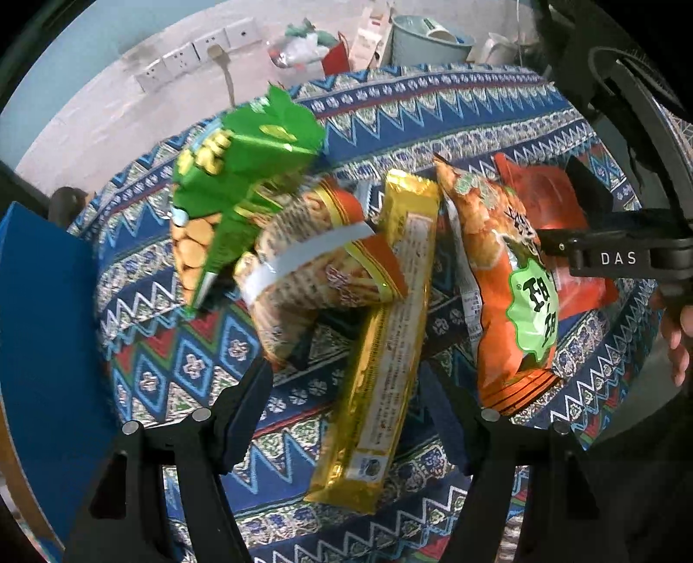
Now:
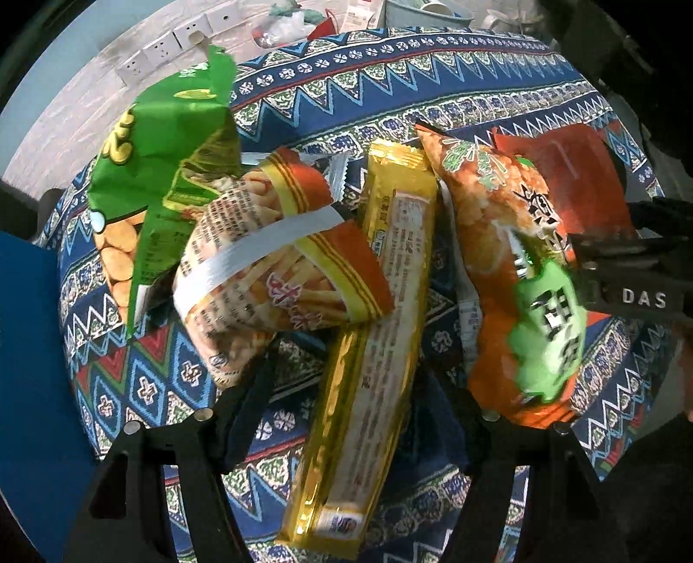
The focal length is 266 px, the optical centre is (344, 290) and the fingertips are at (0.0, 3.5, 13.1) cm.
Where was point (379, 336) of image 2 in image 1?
[398, 313]
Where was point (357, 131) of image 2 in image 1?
[376, 161]
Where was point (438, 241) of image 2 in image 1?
[438, 251]
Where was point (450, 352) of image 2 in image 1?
[448, 335]
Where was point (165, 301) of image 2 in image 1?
[215, 290]
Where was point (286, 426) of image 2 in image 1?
[319, 392]
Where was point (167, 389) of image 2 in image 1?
[214, 365]
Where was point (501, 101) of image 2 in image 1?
[493, 134]
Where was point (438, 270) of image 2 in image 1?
[438, 272]
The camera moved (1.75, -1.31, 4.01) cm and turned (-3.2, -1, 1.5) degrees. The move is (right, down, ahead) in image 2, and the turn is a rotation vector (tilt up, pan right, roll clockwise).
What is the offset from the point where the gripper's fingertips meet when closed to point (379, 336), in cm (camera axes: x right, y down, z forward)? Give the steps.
In image 1: (398, 313)
Lens distortion: small
Without the rotation = (398, 313) rotated by (3.2, 1, -1.5) degrees = (403, 297)
Parallax in y = 297 - 336 = -39 px
Pixels from centre = 297 - 290 = 7 px
Depth = (focal length * move down - pixels from centre * move ahead) / parallax = (266 * (-1.31) - 7 * 4.01) / (-39) = (-348.46 - 28.07) / (-39) = -376.53 / (-39) = 9.7 cm
Right of the camera = (x - centre x) * depth / focal length = (379 - 344) * 9.7 / 266 = 1.3 cm
Down from the camera = (y - centre y) * depth / focal length = (336 - 290) * 9.7 / 266 = 1.7 cm
Offset = (right, down, depth) - fingertips = (1.3, 1.7, 9.7) - (0.0, 3.5, 13.1) = (1.3, -1.8, -3.4) cm
Between the fingers? no
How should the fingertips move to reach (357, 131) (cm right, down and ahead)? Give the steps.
In image 1: (376, 161)
Lens distortion: significant, but it mostly cancels in the depth
Without the rotation = (376, 161) rotated by (3.2, 1, -1.5) degrees = (378, 141)
Parallax in x = 378 - 357 = 21 px
Pixels from centre = 378 - 344 = 34 px
Depth = (focal length * move right - pixels from centre * move ahead) / parallax = (266 * 1.75 - 34 * 4.01) / 21 = (465.5 - 136.34) / 21 = 329.16 / 21 = 15.7 cm
Right of the camera: about 0.9 cm
Down from the camera: about -10.8 cm
Offset = (right, down, depth) - fingertips = (0.9, -10.8, 15.7) - (0.0, 3.5, 13.1) = (0.9, -14.3, 2.6) cm
Between the fingers? no
